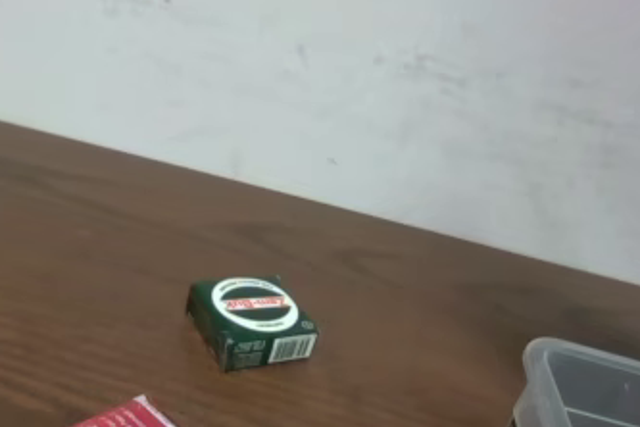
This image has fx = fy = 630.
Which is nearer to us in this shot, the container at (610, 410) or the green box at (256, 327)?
That would be the container.

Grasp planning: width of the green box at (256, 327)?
Around 2.6 inches across.

